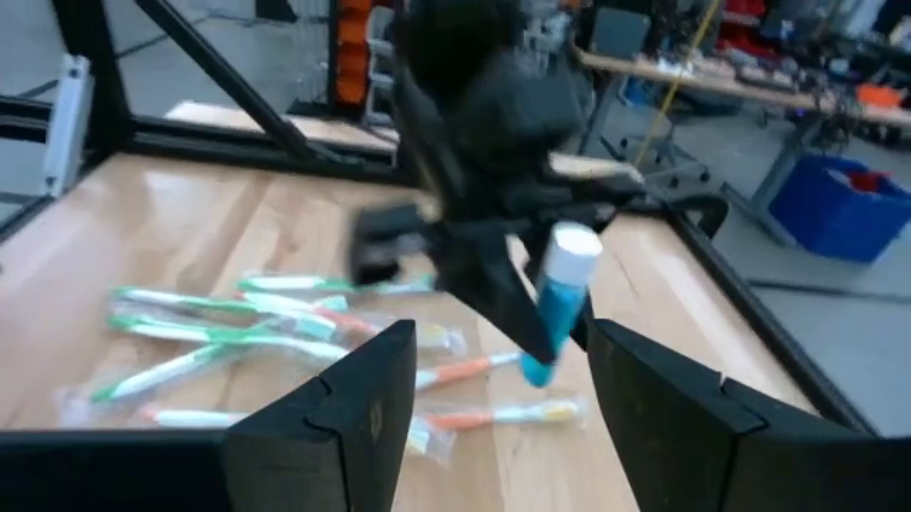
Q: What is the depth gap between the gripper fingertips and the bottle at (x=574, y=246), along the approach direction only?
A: 9.8 cm
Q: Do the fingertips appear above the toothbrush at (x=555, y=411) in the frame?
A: yes
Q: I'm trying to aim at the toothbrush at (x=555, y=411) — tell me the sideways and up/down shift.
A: right 6.5 cm; down 18.0 cm
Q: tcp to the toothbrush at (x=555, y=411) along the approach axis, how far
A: 19.4 cm
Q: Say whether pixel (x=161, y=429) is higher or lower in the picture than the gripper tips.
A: lower
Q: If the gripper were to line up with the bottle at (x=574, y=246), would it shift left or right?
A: right
